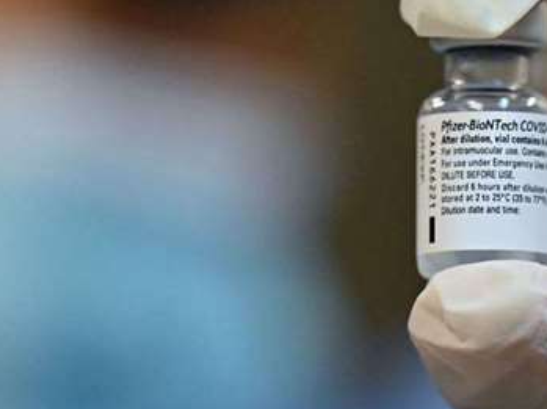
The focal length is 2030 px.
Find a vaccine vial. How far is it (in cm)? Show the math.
Position in the image: (488, 155)
Edges: (478, 259), (528, 14)
Size in the image = sqrt((528 - 478)**2 + (259 - 14)**2) = 250 px
Physical size ~ 2.8 cm
Depth = focal length * physical size / size in the image = 2030 * 2.8 / 250 = 22.7 cm
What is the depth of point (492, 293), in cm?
21.6
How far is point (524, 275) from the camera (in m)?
0.218
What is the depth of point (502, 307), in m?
0.215
